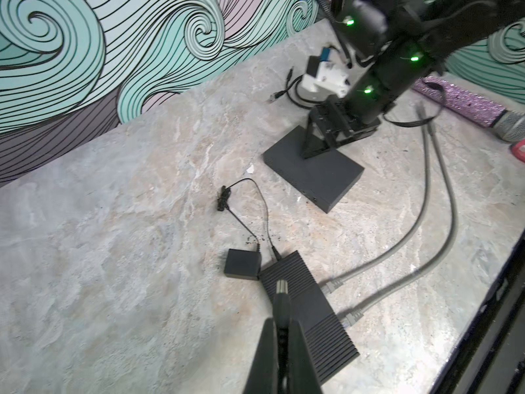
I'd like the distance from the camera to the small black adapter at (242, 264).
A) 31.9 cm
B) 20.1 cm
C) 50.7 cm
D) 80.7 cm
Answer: A
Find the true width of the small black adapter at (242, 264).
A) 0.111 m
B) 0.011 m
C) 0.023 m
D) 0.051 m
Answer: D
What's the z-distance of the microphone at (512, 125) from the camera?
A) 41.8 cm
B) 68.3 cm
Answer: A
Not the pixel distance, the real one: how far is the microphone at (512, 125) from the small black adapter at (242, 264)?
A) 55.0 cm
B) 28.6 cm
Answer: A
